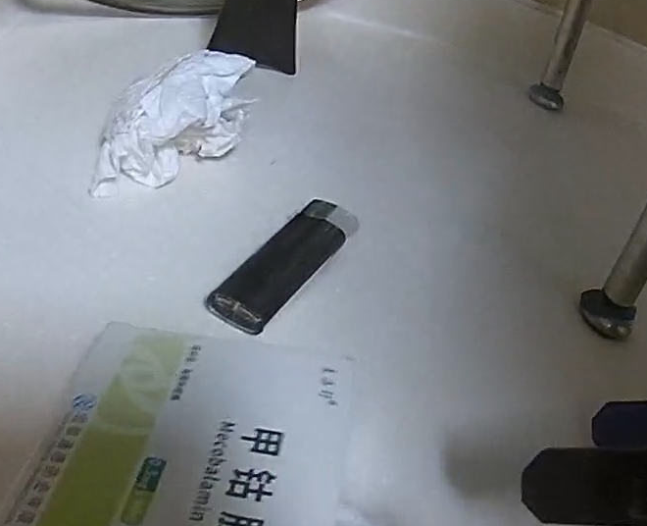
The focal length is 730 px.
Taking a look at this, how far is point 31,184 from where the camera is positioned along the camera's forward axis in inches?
11.12

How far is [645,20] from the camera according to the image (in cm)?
50.2

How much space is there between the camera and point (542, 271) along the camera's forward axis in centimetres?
32.8

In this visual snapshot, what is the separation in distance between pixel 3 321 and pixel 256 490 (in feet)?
0.386

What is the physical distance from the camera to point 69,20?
16.65 inches

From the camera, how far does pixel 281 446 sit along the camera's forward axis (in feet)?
0.541

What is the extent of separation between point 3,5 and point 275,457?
0.359m

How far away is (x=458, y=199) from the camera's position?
0.355 metres

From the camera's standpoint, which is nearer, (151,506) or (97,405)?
(151,506)

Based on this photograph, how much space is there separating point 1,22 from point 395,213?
262 millimetres

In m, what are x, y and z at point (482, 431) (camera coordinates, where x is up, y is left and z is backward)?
(-0.054, -0.055, -0.240)

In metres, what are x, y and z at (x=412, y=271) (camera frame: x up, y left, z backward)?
(-0.003, -0.036, -0.298)

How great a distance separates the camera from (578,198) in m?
0.396

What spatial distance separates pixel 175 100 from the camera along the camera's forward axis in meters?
0.287

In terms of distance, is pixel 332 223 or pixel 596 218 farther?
pixel 596 218

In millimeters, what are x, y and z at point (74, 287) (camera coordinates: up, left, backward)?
(-7, 85, -241)

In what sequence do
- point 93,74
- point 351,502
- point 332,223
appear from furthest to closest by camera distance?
1. point 93,74
2. point 332,223
3. point 351,502

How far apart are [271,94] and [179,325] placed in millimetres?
191

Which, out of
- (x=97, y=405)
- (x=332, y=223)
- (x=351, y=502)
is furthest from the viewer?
(x=332, y=223)

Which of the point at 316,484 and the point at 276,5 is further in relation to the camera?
the point at 276,5

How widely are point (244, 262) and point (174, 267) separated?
2.7 centimetres

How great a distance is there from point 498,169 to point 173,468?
0.292 meters

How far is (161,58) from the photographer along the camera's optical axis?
403mm
